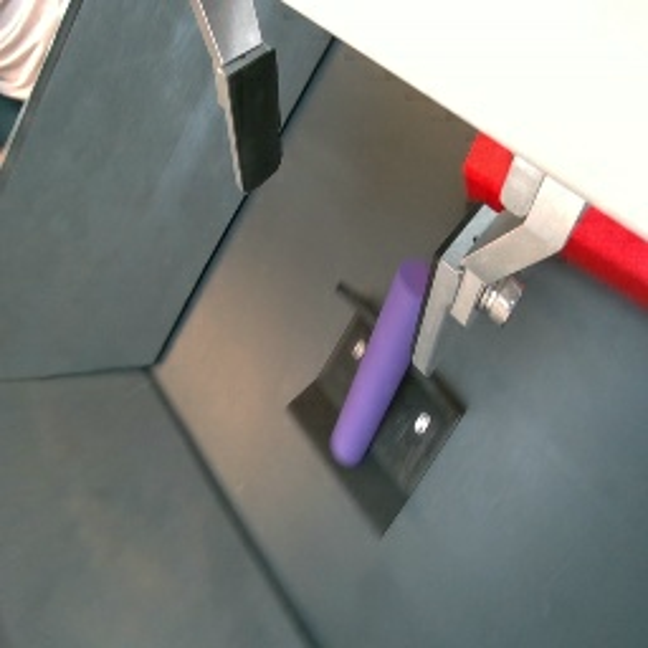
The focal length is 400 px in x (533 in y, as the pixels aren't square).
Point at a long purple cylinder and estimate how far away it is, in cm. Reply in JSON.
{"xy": [388, 355], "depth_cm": 27.8}
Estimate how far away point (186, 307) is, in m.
0.476
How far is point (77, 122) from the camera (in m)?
0.396
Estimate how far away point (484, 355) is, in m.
0.339
